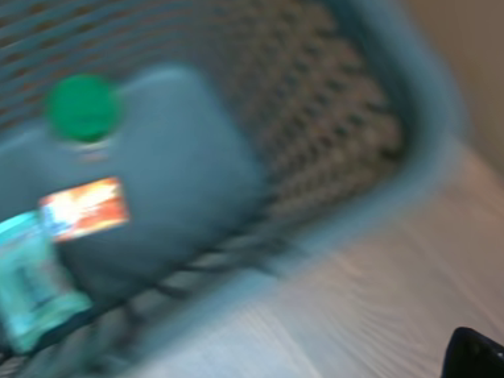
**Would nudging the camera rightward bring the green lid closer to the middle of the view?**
no

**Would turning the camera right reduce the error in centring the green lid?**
no

